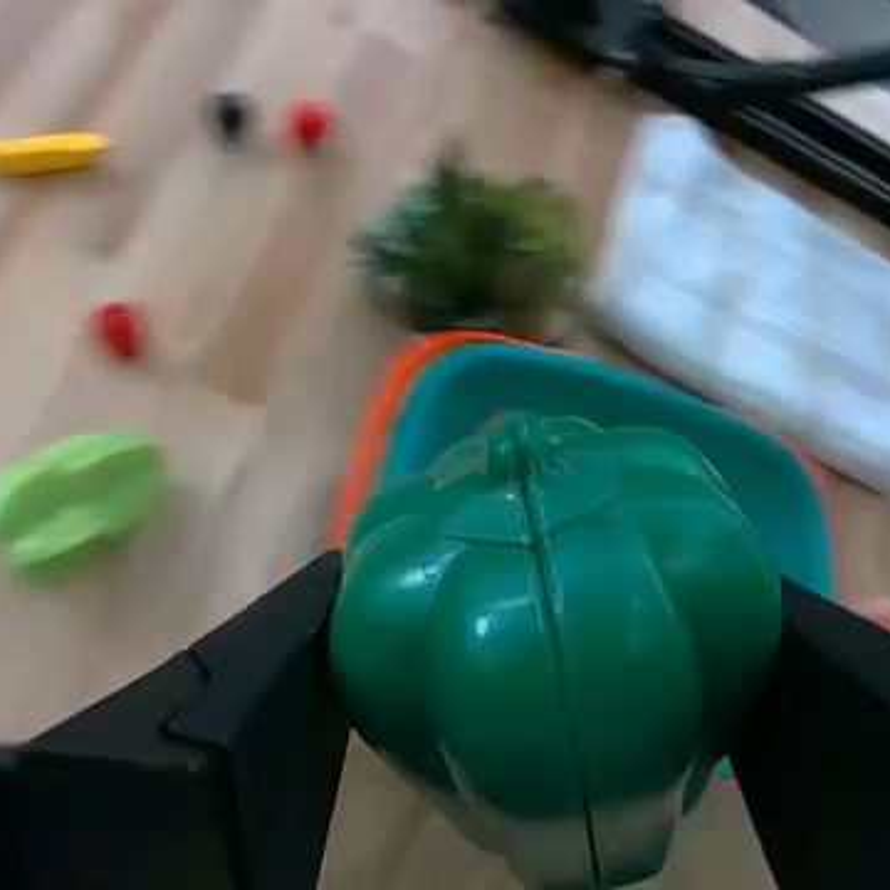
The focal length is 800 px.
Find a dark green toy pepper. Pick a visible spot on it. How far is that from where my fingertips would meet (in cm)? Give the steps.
Where the fingertips would meet: pixel (544, 591), depth ~ 11.0 cm
Dark green toy pepper: pixel (555, 614), depth ~ 7.3 cm
Ahead = object depth - fingertip depth = 7.3 - 11.0 = -3.7 cm
Right of the fingertips ~ -0.2 cm
Down from the fingertips ~ -0.4 cm
Distance = sqrt(ahead**2 + right**2 + down**2) = sqrt((-3.7)**2 + (-0.2)**2 + (-0.4)**2) = 3.7 cm
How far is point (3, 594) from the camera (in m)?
0.326
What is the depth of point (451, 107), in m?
0.533
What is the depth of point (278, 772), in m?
0.070
